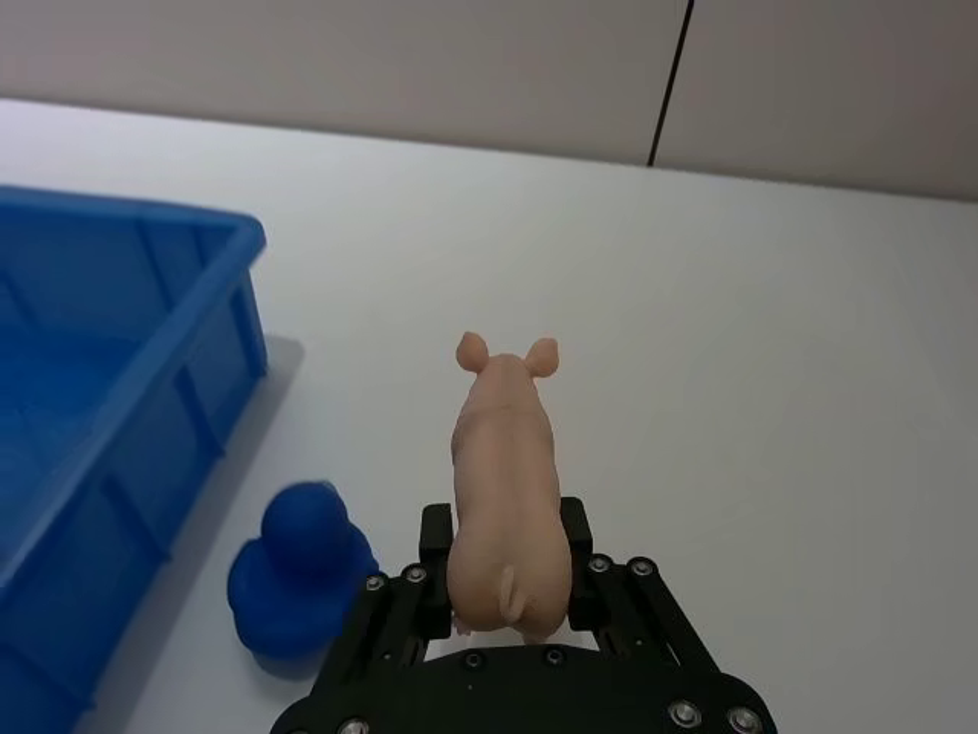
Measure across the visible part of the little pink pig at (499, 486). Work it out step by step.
True size ≈ 2.6 cm
Opposite edges: (454, 485), (558, 488)
Apparent size = √((558 − 454)² + (488 − 485)²) = 104 px
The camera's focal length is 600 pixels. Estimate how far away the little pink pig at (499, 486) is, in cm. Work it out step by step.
Depth = focal length × true size / apparent size = 600 × 2.6 / 104 = 15.0 cm
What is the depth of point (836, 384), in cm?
30.3
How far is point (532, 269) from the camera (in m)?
0.36
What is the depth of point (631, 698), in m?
0.10
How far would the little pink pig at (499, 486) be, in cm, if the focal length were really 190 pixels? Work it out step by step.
Depth = focal length × true size / apparent size = 190 × 2.6 / 104 = 4.8 cm
